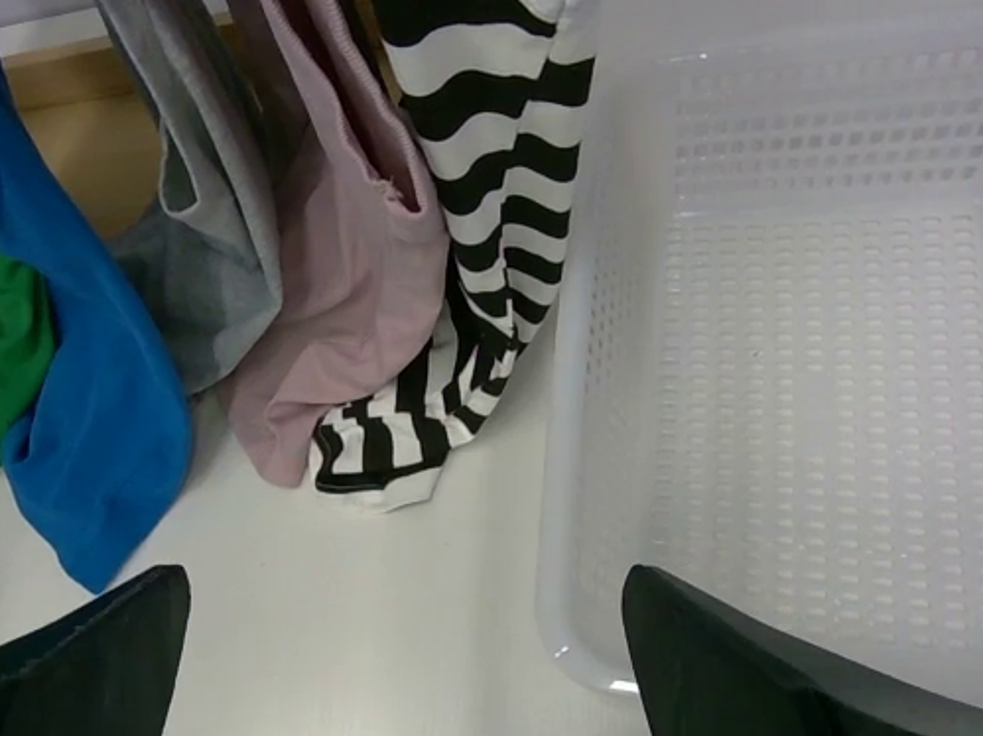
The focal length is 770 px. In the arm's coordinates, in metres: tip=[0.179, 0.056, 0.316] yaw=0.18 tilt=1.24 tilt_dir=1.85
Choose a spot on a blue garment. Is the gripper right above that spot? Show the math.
Blue garment: at (95, 461)
Where the gripper would land: (569, 701)
Error right in the image ≈ -0.295 m
Error up in the image ≈ 0.160 m
Image right, in the arm's axes = (cos(yaw), sin(yaw)) = (cos(0.18), sin(0.18)) = (0.984, 0.179)
Image up, in the arm's axes = (-sin(yaw), cos(yaw)) = (-0.179, 0.984)
Move = error right * image right + error up * image up = -0.295 * (0.984, 0.179) + 0.160 * (-0.179, 0.984) = (-0.319, 0.105) m
Goal = tip + move = (0.179, 0.056) + (-0.319, 0.105) = (-0.140, 0.161) m
Distance to move = sqrt((-0.319)^2 + 0.105^2) = 0.336 m
Lined up (within 0.02 m)? 0.336 >= 0.02, so no
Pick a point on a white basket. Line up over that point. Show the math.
White basket: at (790, 428)
Where the gripper would land: (569, 701)
Error right in the image ≈ 0.136 m
Error up in the image ≈ 0.144 m
Image right, in the arm's axes = (cos(yaw), sin(yaw)) = (cos(0.18), sin(0.18)) = (0.984, 0.179)
Image up, in the arm's axes = (-sin(yaw), cos(yaw)) = (-0.179, 0.984)
Move = error right * image right + error up * image up = 0.136 * (0.984, 0.179) + 0.144 * (-0.179, 0.984) = (0.108, 0.166) m
Goal = tip + move = (0.179, 0.056) + (0.108, 0.166) = (0.287, 0.222) m
Distance to move = sqrt(0.108^2 + 0.166^2) = 0.198 m
Lined up to begin with (within 0.02 m)? 0.198 >= 0.02, so no
